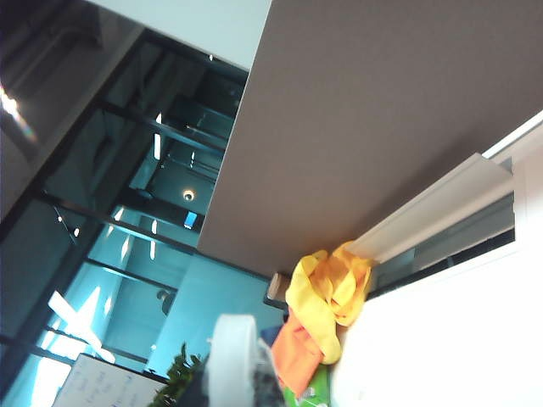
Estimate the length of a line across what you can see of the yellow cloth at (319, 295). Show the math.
Physical span ~ 14.0 cm
Endpoints: (291, 282), (359, 313)
Apparent span = sqrt((359 - 291)**2 + (313 - 282)**2) = 75 px
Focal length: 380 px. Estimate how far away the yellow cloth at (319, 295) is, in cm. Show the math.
Depth = focal length * physical span / apparent span = 380 * 14.0 / 75 = 70.9 cm
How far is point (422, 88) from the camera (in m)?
0.44
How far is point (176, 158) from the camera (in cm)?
532.2
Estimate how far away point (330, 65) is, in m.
0.44
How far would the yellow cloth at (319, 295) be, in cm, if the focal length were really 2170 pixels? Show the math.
Depth = focal length * physical span / apparent span = 2170 * 14.0 / 75 = 405.1 cm
